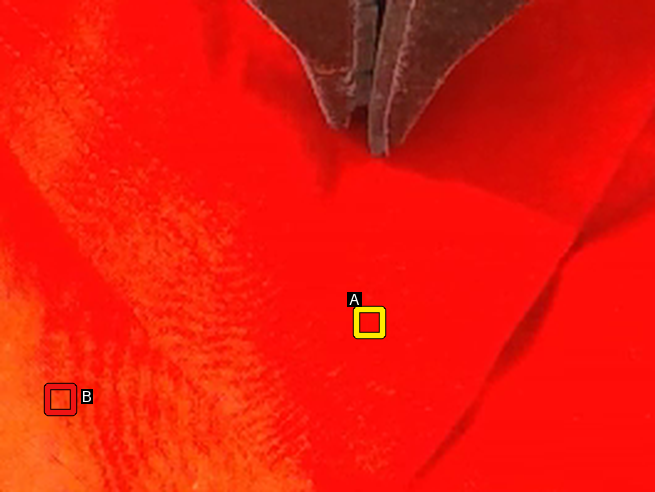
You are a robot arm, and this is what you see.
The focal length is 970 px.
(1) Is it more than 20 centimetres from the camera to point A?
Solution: No.
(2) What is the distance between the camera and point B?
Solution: 15.7 centimetres.
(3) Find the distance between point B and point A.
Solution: 5.4 centimetres.
